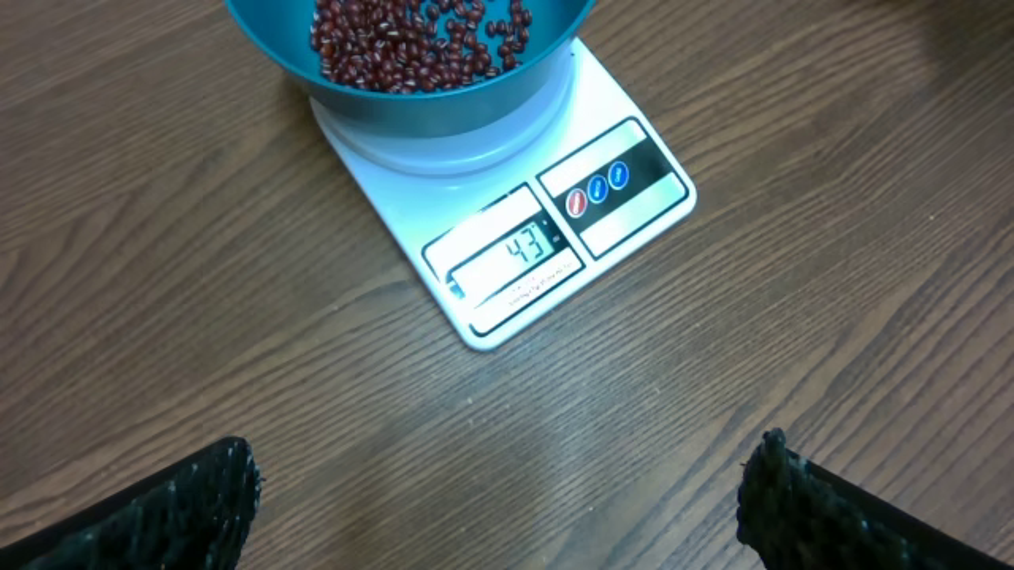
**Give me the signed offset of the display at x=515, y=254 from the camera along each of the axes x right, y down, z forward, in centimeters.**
0.3, -1.7, 26.6

